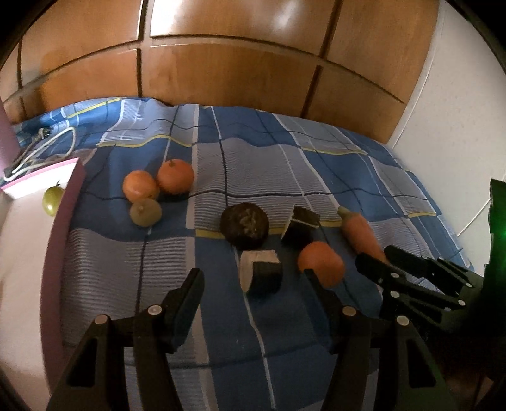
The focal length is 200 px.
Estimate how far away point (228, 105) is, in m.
0.380
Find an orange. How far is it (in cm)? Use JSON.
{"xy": [321, 262], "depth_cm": 13.5}
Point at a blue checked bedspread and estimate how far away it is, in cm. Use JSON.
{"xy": [284, 164], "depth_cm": 26.0}
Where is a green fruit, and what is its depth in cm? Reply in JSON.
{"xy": [145, 213], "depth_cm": 15.1}
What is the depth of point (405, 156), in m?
0.485
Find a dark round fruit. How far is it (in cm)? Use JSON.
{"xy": [245, 224], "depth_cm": 15.7}
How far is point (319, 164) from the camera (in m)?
0.284
